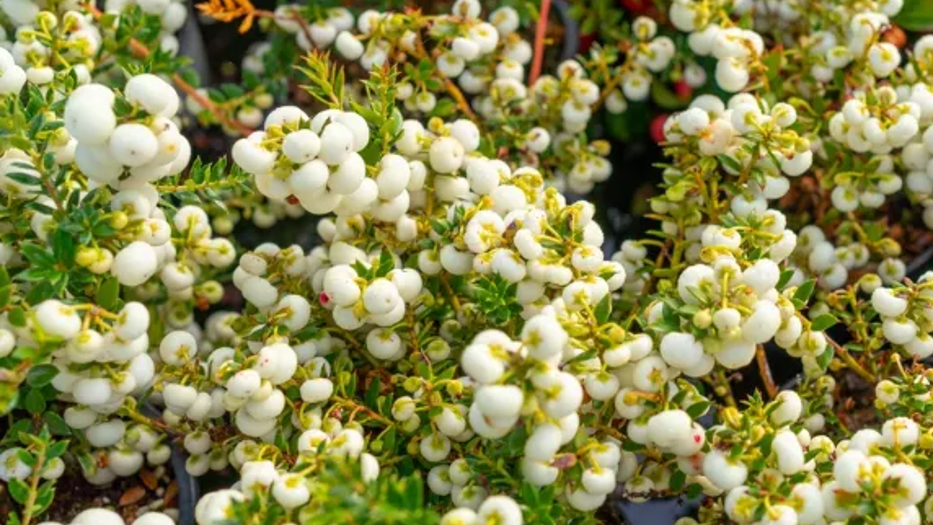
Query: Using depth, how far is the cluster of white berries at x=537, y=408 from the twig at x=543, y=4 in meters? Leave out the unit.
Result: 0.167
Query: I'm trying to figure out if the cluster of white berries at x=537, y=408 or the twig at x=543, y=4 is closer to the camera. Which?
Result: cluster of white berries
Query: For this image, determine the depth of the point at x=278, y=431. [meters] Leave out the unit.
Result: 0.402
